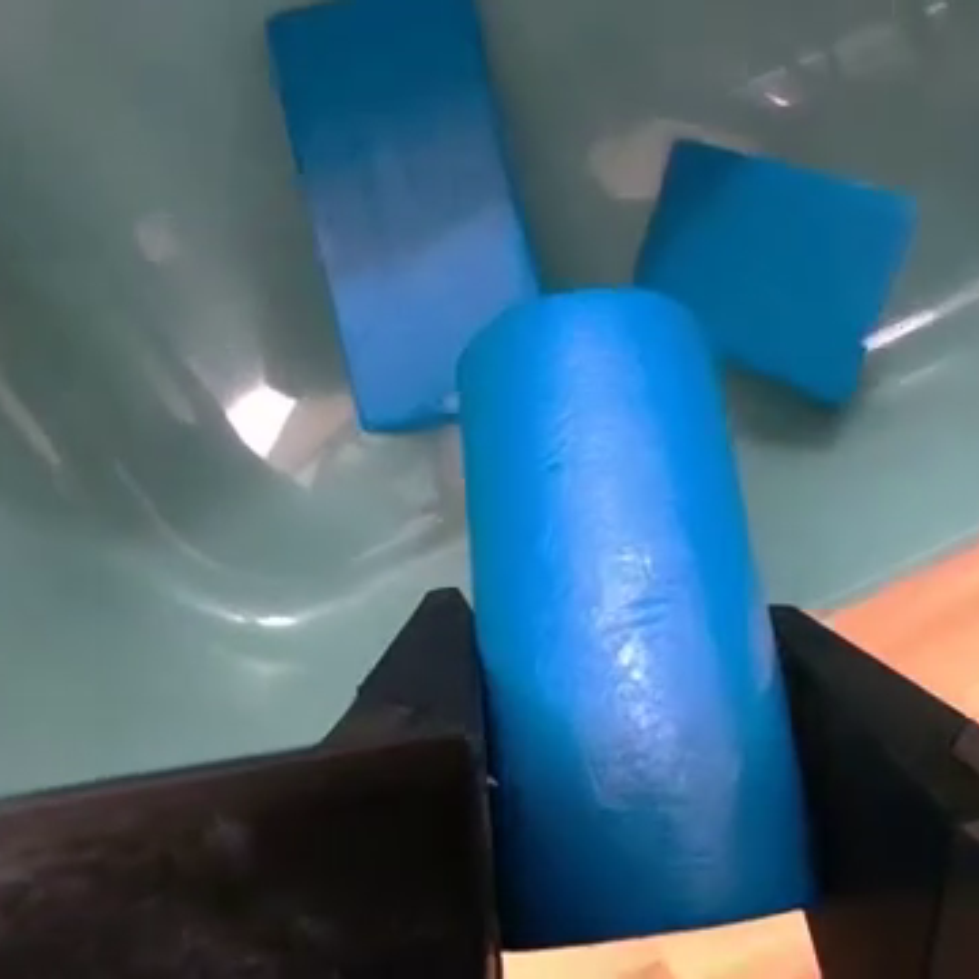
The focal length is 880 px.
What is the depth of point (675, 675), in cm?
8.0
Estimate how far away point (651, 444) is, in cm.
8.7
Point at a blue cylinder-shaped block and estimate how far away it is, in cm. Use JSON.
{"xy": [651, 806], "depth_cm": 7.6}
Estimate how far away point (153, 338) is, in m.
0.141
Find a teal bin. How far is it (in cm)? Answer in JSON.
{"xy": [101, 553], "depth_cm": 14.8}
